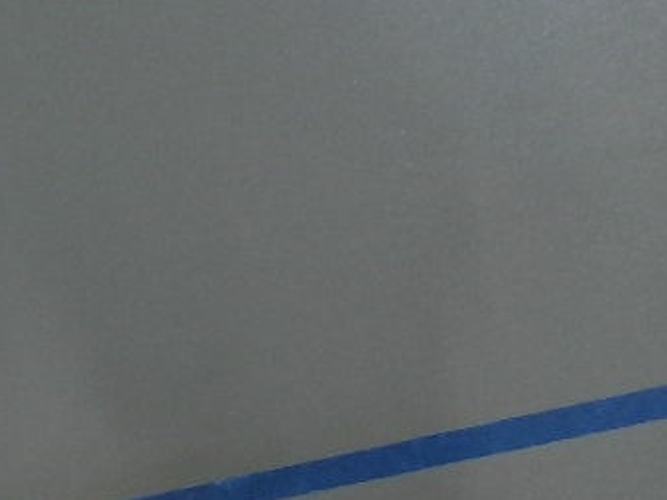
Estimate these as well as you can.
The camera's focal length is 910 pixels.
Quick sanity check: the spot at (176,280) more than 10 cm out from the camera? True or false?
True
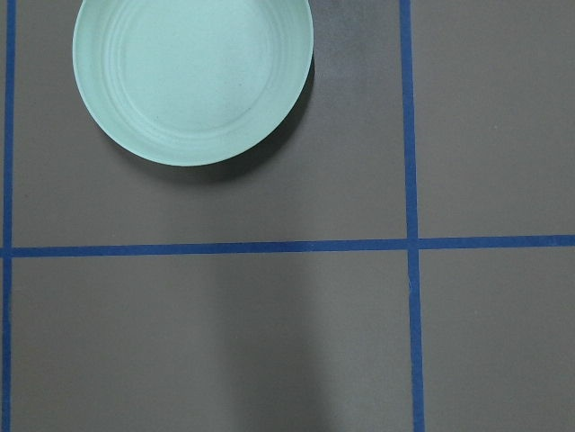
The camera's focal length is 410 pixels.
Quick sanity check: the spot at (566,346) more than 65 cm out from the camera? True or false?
False
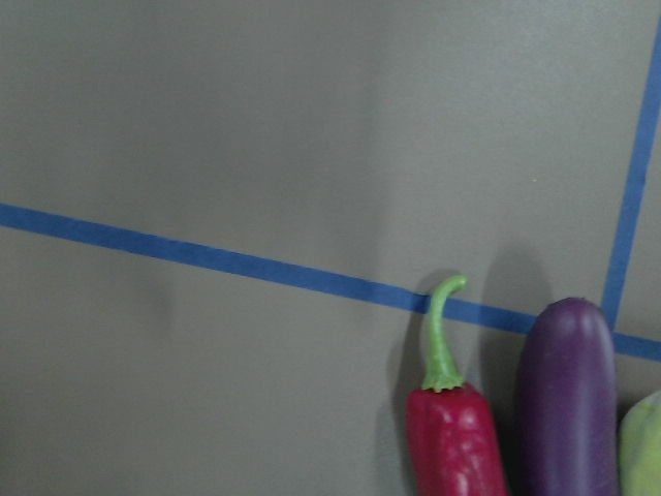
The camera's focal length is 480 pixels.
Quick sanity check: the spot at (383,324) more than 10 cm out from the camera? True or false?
True
